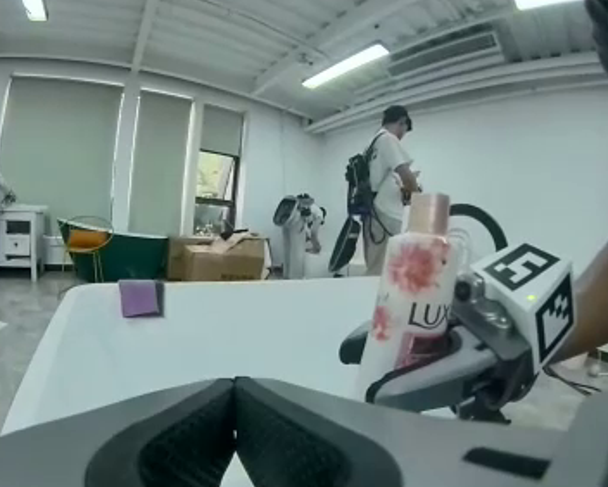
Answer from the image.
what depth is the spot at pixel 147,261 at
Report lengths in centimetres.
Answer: Its depth is about 248.7 cm.
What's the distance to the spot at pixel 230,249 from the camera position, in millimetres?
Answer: The spot at pixel 230,249 sits about 2421 mm away.
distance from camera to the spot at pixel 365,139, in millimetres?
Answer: It's about 3985 mm away.
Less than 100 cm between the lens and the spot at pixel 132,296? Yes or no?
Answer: yes
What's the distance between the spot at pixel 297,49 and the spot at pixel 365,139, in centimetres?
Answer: It's about 175.4 cm.
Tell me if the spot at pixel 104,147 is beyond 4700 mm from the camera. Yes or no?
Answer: no
